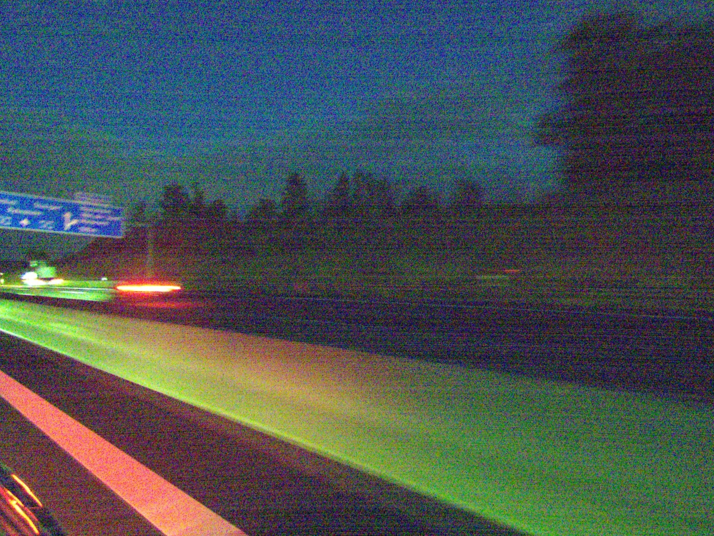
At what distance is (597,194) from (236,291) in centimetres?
2890

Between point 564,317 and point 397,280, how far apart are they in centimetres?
1725

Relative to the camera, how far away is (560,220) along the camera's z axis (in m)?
29.1

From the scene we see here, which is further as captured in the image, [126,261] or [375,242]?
[126,261]

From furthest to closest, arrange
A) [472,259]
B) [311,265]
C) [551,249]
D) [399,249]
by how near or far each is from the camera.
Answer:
1. [311,265]
2. [399,249]
3. [472,259]
4. [551,249]

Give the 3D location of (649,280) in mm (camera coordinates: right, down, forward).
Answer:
(13864, 584, 20733)

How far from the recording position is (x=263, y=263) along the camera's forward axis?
4519 cm

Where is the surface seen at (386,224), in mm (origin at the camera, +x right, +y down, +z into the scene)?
(2562, -3687, 38444)

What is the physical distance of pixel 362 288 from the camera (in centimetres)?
2797

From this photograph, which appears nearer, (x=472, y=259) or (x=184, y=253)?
(x=472, y=259)

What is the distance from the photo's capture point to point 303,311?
60.8ft

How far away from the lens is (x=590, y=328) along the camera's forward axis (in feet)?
37.4

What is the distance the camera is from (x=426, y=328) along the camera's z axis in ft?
39.2

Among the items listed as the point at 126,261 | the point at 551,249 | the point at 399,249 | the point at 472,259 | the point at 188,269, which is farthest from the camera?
the point at 126,261

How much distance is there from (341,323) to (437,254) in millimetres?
19069

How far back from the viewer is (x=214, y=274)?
4806cm

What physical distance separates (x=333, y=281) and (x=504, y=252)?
13155 mm

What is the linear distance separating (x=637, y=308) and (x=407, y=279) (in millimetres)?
15258

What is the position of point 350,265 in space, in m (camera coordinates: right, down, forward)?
(-0.53, -0.24, 36.32)

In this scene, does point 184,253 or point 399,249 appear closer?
point 399,249

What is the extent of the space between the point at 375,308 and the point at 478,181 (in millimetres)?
41232

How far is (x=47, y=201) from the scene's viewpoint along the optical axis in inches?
1860

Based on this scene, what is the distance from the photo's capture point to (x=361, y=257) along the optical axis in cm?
3683
